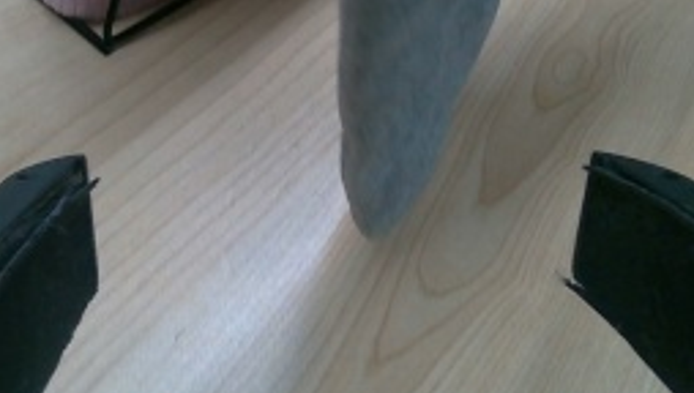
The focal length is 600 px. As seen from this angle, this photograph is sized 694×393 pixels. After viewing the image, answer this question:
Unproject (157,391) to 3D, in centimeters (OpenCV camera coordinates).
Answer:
(-5.2, 5.3, 16.1)

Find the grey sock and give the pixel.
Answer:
[413,53]

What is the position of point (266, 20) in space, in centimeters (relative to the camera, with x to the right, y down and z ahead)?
(-3.5, -7.5, 24.6)

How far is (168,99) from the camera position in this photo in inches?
8.44

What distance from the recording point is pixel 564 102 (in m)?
0.251

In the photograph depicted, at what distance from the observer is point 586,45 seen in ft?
0.897

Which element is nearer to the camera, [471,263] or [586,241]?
[586,241]

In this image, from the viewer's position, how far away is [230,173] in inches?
7.98

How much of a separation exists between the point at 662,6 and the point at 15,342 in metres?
0.318

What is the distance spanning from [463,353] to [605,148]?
0.351 feet

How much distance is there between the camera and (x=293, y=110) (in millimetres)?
223

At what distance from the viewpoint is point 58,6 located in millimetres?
217

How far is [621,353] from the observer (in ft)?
0.641

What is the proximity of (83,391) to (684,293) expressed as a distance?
14.3 cm

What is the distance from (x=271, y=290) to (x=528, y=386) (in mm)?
79

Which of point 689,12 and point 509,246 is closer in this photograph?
point 509,246

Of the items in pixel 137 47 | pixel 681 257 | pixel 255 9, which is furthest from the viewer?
pixel 255 9

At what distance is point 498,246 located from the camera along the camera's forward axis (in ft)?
0.681
